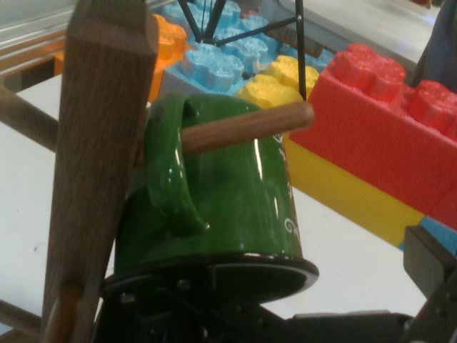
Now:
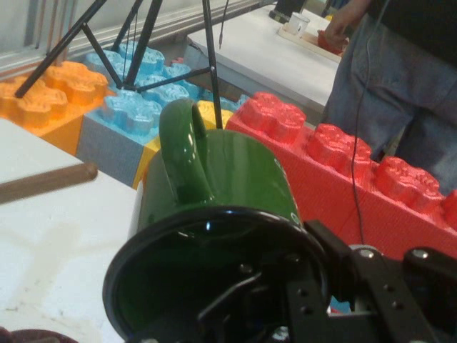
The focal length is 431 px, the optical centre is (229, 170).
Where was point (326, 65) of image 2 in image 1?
[411, 18]
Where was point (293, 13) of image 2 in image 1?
out of view
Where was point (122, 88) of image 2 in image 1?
[201, 42]
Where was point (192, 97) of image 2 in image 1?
[270, 52]
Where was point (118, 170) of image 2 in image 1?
hidden
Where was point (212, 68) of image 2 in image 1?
[299, 17]
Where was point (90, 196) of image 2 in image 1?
hidden
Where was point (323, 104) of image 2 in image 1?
[414, 59]
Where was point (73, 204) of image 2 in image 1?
hidden
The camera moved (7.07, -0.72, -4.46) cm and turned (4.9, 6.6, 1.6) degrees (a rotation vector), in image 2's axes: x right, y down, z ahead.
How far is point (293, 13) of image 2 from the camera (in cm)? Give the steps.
In image 1: out of view, so can't triangulate
Depth by eye ≈ 185.3 cm
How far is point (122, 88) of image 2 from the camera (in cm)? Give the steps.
In image 1: (201, 42)
Lens distortion: small
Without the rotation = (201, 42) rotated by (-4.9, -6.6, -1.6) degrees = (149, 81)
Shift in x = 149 − 122 = 27 px
Pixels from centre = 149 − 229 = -80 px
Depth = (focal length × move right − pixels from centre × move ahead) ÷ shift = (431 × 7.07 − (-80) × (-4.46)) ÷ 27 = (3047.17 − 356.8) ÷ 27 = 2690.37 ÷ 27 = 99.6 cm
